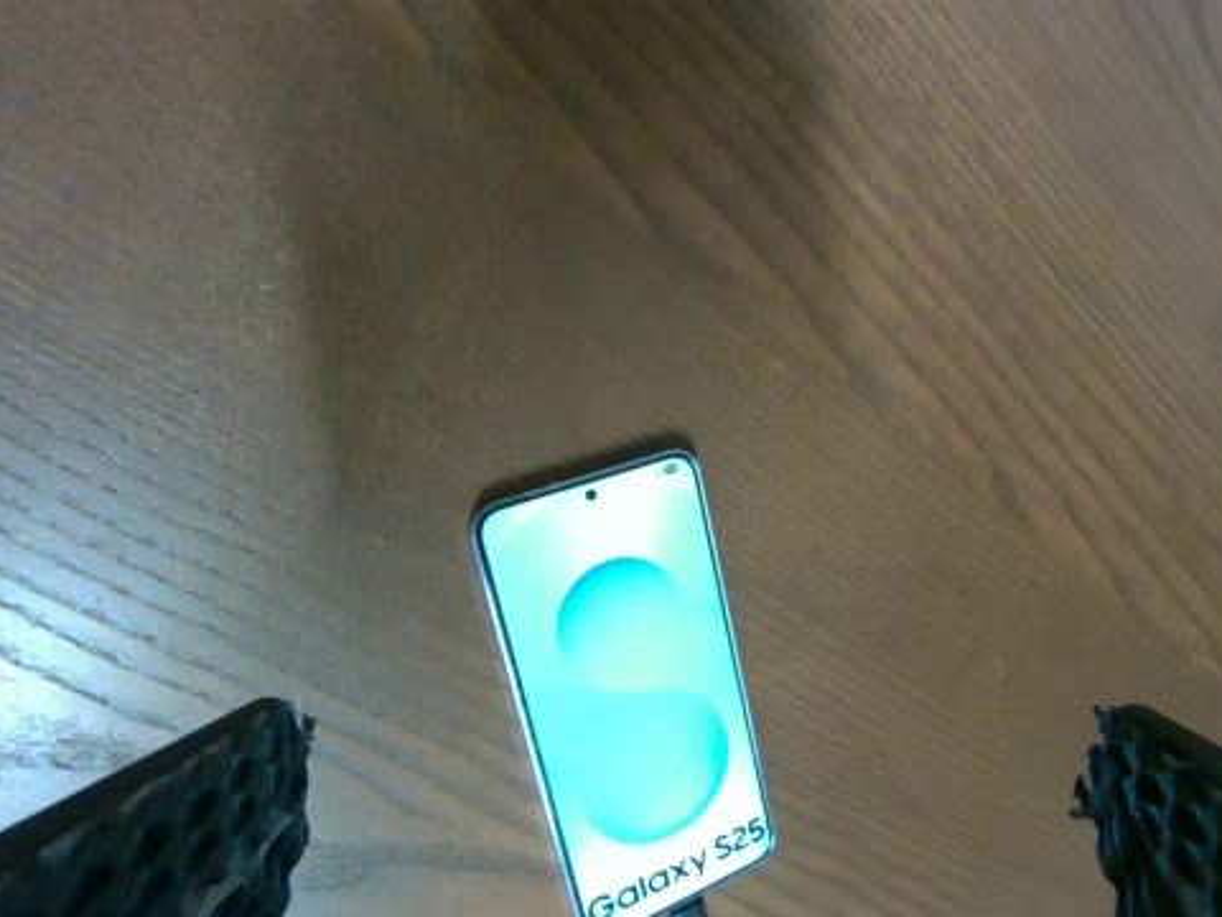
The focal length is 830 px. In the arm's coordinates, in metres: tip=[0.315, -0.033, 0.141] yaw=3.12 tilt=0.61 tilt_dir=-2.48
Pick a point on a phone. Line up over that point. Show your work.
Phone: pixel (599, 569)
Where the gripper would land: (429, 537)
Offset right in the image ≈ 0.047 m
Offset up in the image ≈ -0.012 m
Image right, in the arm's axes = (cos(yaw), sin(yaw)) = (cos(3.12), sin(3.12)) = (-1.000, 0.022)
Image up, in the arm's axes = (-sin(yaw), cos(yaw)) = (-0.022, -1.000)
Move = offset right · image right + offset up · image up = 0.047 · (-1.000, 0.022) + (-0.012) · (-0.022, -1.000) = (-0.047, 0.013) m
New position = tip + move = (0.315, -0.033) + (-0.047, 0.013) = (0.268, -0.020) m
Distance to move = √((-0.047)² + 0.013²) = 0.049 m
Lined up before moving (within 0.02 m)? 0.049 ≥ 0.02, so no
